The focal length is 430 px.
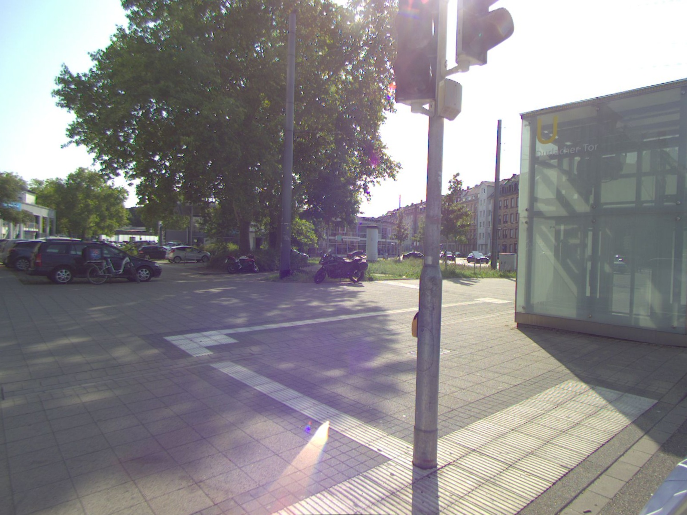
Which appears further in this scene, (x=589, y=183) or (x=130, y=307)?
(x=130, y=307)

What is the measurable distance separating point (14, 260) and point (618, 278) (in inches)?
938

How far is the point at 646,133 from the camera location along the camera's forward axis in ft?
23.0

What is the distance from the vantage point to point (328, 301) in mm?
10961

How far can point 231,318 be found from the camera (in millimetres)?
8463

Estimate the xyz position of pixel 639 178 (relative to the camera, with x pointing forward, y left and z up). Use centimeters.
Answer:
(712, -501, 128)

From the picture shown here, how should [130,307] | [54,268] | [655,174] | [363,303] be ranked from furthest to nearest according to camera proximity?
[54,268] > [363,303] > [130,307] > [655,174]

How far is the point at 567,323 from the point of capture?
26.1 feet

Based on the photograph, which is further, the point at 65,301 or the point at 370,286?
the point at 370,286

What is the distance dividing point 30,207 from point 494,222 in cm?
7582

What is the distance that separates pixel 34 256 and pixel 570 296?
52.1 feet

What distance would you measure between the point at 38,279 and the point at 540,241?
16988 mm

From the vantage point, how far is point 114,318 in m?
7.97

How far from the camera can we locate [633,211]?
7174 millimetres

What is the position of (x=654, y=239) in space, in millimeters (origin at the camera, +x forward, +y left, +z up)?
(6986, -5154, 289)

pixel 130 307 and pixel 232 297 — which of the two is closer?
pixel 130 307

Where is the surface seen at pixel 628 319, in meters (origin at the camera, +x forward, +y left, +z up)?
(7.27, -4.90, -1.02)

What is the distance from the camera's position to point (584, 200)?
25.5 feet

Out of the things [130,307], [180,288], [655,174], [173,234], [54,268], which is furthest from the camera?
[173,234]

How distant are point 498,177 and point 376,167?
9266 millimetres

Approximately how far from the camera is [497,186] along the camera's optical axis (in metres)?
28.8

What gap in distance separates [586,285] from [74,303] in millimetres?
10505

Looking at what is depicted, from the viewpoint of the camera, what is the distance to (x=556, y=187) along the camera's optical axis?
8117mm
